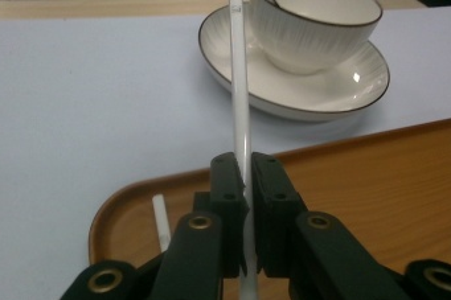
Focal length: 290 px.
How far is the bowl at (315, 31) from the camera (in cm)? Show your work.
Real span ≈ 9.2 cm
Edges: (254, 37), (368, 37)
Span in pixels = 368 - 254 = 114 px
Depth = focal length × real span / span in pixels = 290 × 9.2 / 114 = 23.4 cm
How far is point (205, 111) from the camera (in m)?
0.244
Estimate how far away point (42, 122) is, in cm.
21.4
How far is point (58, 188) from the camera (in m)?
0.182
